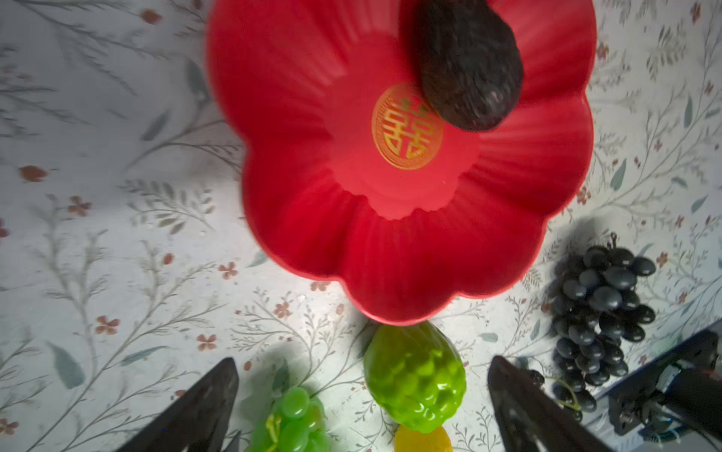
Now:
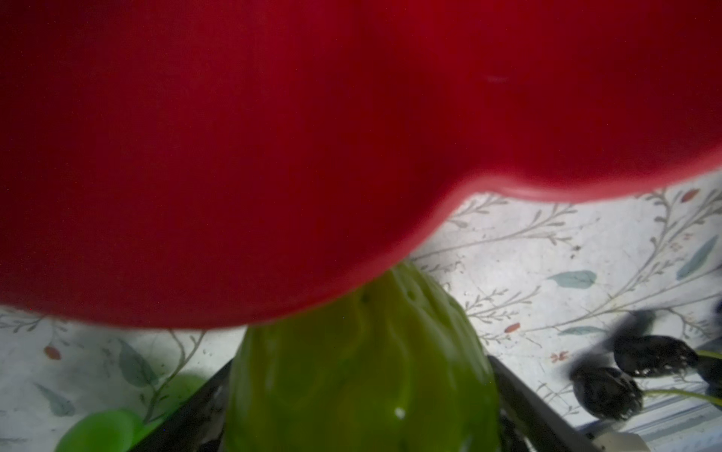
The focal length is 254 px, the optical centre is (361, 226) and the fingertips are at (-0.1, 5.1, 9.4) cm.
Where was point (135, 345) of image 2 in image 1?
[289, 363]
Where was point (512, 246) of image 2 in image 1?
[462, 318]
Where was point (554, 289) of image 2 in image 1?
[481, 342]
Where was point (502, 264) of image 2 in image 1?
[459, 327]
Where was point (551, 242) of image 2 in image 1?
[477, 318]
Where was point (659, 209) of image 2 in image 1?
[514, 306]
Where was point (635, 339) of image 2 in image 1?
[525, 370]
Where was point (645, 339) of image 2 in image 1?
[524, 371]
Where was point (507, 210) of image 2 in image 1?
[459, 302]
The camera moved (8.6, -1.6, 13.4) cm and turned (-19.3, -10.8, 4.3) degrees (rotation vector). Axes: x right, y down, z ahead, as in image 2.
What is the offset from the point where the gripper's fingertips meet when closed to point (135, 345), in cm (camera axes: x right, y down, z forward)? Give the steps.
In image 1: (289, 363)
Lens distortion: small
With the camera's turn undone = (289, 363) rotated by (19.3, 10.8, -4.3) degrees = (350, 267)
Shift in x = 350 − 135 = 215 px
Pixels from centre = 350 − 361 = -11 px
Depth = (focal length × move right − pixels from centre × move ahead) / shift = (254 × 8.6 − (-11) × 13.4) / 215 = (2184.4 − (-147.4)) / 215 = 2331.8 / 215 = 10.8 cm
Right of the camera ≈ -9.6 cm
Down from the camera ≈ 4.7 cm
Offset = (right, down, depth) − fingertips = (-9.6, 4.7, 10.8) − (-0.1, 5.1, 9.4) = (-9.5, -0.4, 1.4) cm
If I closed now, would that point be between the fingertips? no
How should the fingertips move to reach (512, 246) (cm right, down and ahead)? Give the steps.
In image 1: (462, 318)
Lens distortion: small, but non-square pixels can throw off triangulation
Depth by eye ≈ 10.6 cm
Right of the camera = (x − centre x) × depth / focal length = (512 − 361) × 10.6 / 254 = 6.3 cm
Down from the camera = (y − centre y) × depth / focal length = (246 − 226) × 10.6 / 254 = 0.8 cm
Offset = (right, down, depth) − fingertips = (6.3, 0.8, 10.6) − (-0.1, 5.1, 9.4) = (6.4, -4.3, 1.2) cm
If I closed now, would that point be between the fingertips? no
